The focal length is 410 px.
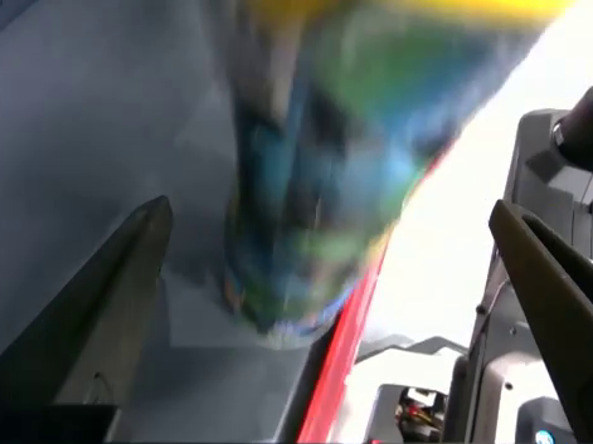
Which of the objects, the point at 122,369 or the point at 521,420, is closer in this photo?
the point at 122,369

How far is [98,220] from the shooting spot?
24.5 centimetres

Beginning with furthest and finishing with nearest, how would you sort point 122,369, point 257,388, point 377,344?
1. point 377,344
2. point 257,388
3. point 122,369

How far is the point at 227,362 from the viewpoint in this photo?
21.3cm

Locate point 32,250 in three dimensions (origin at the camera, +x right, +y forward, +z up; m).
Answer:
(-0.147, 0.232, -0.016)

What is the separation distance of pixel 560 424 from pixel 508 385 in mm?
52

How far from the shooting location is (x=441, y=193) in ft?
4.411

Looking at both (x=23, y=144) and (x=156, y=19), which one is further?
(x=156, y=19)

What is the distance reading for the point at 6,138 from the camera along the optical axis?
26.4 cm

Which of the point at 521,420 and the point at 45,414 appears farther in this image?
the point at 521,420

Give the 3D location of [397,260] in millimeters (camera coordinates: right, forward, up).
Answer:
(303, 1229, -119)

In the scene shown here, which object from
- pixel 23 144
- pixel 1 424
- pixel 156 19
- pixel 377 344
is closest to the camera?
pixel 1 424

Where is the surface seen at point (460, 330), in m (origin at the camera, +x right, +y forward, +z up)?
(0.460, 1.141, -0.304)

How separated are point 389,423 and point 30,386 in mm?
1001

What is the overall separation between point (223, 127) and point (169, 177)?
0.053 meters

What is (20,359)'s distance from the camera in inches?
2.92

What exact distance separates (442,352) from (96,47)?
100.4cm

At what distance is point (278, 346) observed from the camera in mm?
219

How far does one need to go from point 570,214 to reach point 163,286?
0.440 meters

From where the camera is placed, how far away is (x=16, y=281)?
22.4cm

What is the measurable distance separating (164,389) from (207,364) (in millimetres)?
23

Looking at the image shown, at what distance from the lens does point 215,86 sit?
0.306 m

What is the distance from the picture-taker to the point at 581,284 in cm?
9.5
